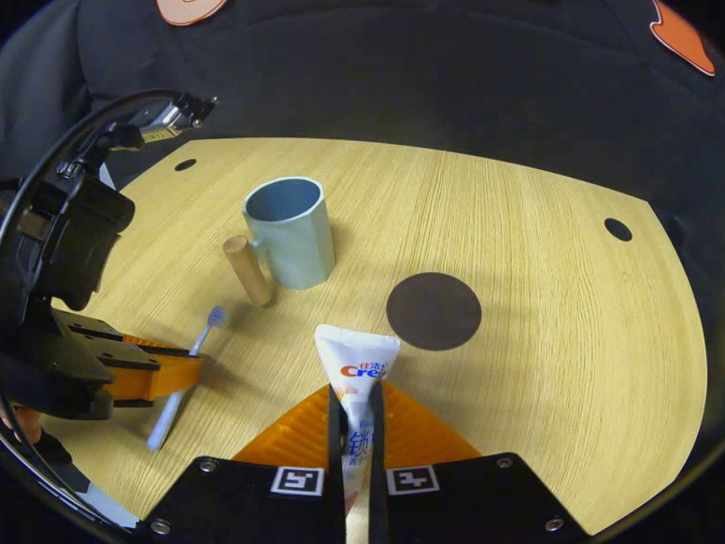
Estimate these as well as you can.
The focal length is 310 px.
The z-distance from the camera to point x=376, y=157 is 0.420 m.
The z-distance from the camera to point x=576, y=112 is 0.300 m.
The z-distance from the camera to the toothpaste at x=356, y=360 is 0.143 m.
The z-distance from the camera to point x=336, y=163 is 0.414 m.
